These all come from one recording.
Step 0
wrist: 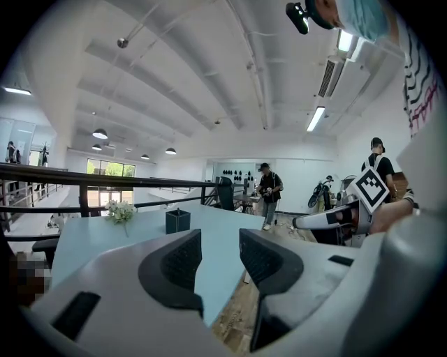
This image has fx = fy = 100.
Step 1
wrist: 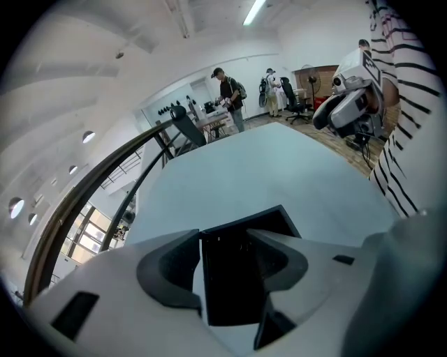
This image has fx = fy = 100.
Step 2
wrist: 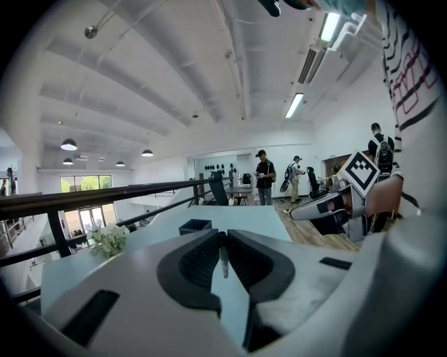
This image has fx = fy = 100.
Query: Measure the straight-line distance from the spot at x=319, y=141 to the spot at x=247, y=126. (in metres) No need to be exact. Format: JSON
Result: {"value_m": 3.1}
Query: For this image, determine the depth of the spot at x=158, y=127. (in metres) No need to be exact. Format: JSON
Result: {"value_m": 4.4}
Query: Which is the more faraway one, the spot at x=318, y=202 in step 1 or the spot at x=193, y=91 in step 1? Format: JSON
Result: {"value": "spot at x=193, y=91 in step 1"}
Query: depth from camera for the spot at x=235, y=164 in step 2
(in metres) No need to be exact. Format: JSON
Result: {"value_m": 5.9}
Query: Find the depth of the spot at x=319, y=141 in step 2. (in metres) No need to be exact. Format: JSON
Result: {"value_m": 3.3}
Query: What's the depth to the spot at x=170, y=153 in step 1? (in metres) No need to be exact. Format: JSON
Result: {"value_m": 1.0}
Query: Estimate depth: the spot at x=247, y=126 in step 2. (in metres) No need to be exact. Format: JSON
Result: {"value_m": 4.3}
